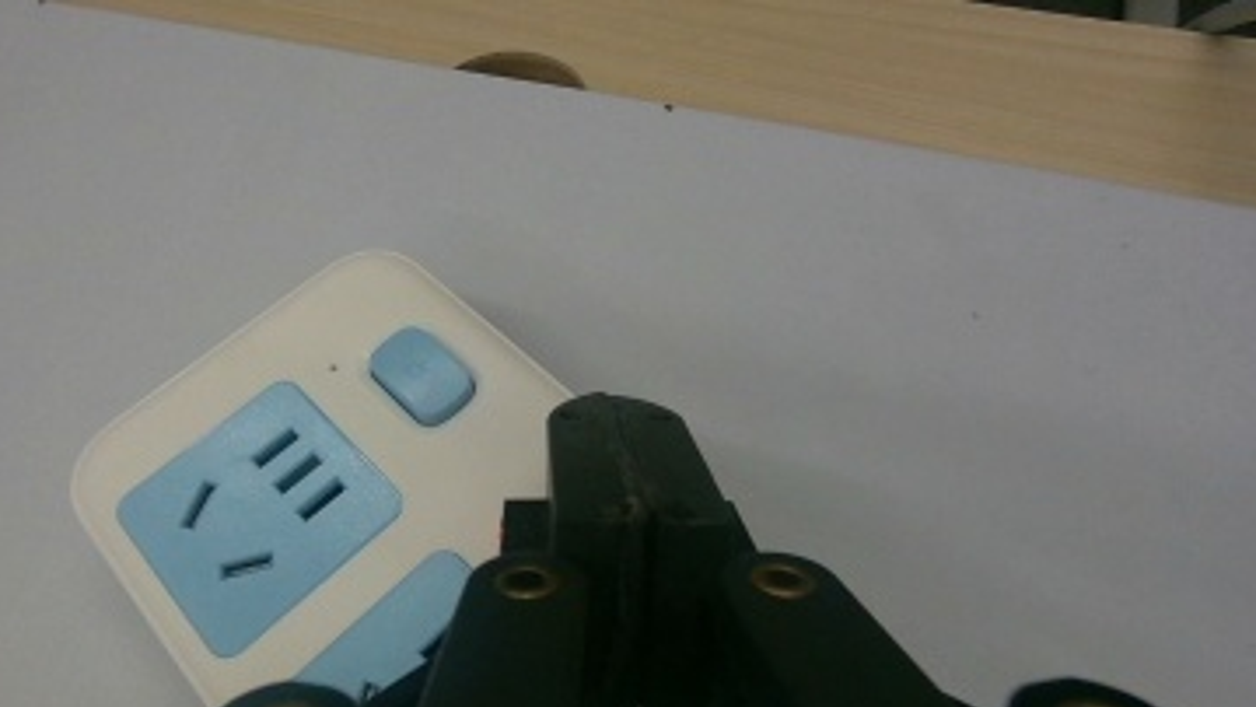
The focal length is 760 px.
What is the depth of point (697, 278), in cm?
17.2
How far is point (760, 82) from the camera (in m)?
0.205
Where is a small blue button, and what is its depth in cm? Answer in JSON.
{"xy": [425, 376], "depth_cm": 12.6}
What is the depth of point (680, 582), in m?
0.077
